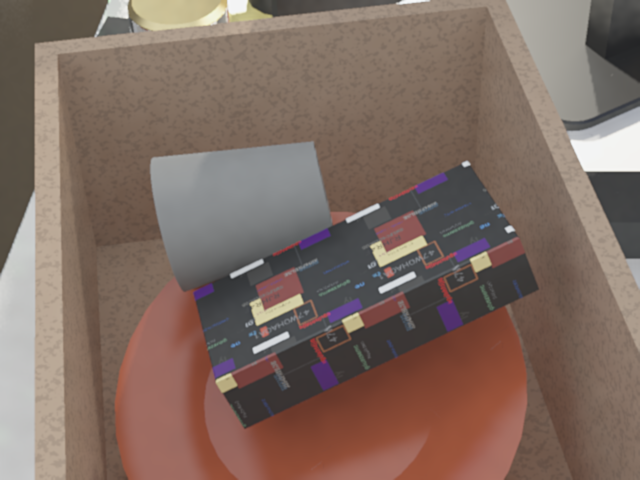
**Question:** Tell me how far into the scene the box seen at x=361, y=294 sits, measured from the camera.
**Answer:** Approximately 68.4 centimetres.

**Question:** Can you tell if the surface at x=414, y=139 is closer to the camera than the cup seen at x=236, y=207?
**Answer:** Nope.

**Question:** how far apart the cup seen at x=236, y=207 and the box seen at x=361, y=294
**Answer:** Just about 9.2 centimetres.

**Question:** What's the depth of the surface at x=475, y=155 in this frame?
**Answer:** The depth is 92.6 centimetres.

**Question:** Need depth of the surface at x=98, y=218 from the camera.
**Answer:** Around 91.1 centimetres.

**Question:** Need to know how much deeper the surface at x=249, y=3 is than the surface at x=120, y=435.
**Answer:** Estimated 34.6 centimetres.

